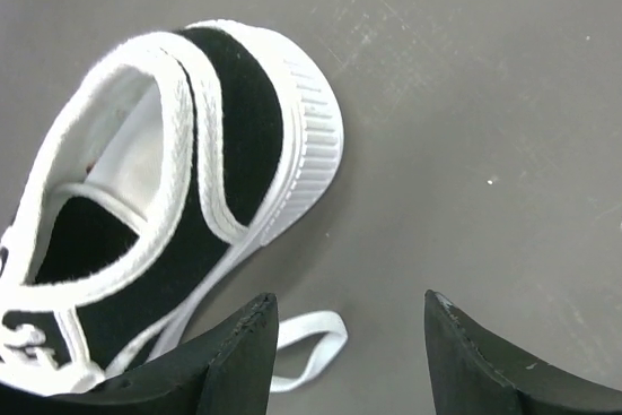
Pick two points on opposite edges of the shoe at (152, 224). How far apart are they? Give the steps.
Actual span ≈ 7.2 cm
Edge pixels: (52, 126), (213, 284)
Apparent span = √((213 − 52)² + (284 − 126)²) = 226 px
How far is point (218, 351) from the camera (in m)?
0.094
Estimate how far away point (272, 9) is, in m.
0.187
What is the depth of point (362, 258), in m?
0.195
